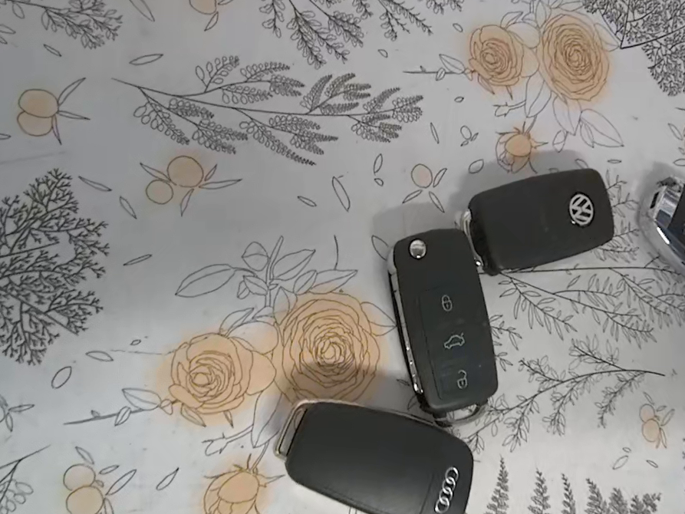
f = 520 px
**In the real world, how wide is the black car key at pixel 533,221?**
0.032 m

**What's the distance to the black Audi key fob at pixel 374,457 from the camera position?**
0.177 m

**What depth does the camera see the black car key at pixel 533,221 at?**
0.208 m

